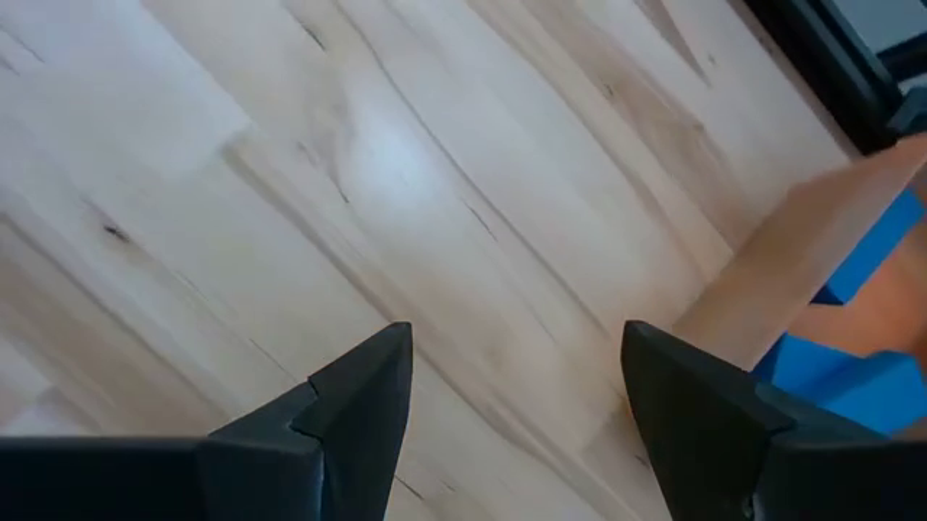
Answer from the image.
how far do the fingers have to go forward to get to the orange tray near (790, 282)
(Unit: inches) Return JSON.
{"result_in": 3.3}
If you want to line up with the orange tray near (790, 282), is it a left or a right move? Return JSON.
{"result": "right"}
